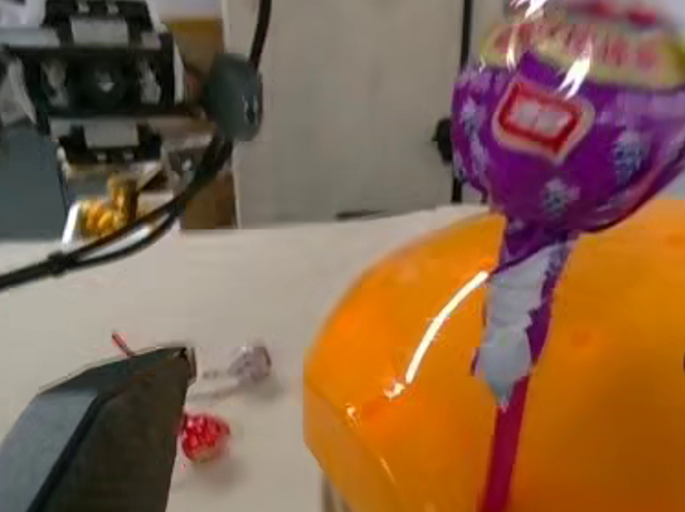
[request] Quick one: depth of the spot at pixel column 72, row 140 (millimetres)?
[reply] 270 millimetres.
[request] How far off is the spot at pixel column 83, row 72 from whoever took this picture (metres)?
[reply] 0.26 metres.
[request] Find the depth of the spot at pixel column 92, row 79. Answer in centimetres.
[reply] 26 centimetres.
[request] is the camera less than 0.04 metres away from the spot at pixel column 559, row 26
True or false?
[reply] False.
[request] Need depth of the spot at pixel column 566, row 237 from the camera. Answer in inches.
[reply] 4 inches.
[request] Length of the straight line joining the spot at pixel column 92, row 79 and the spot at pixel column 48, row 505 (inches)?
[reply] 9 inches.
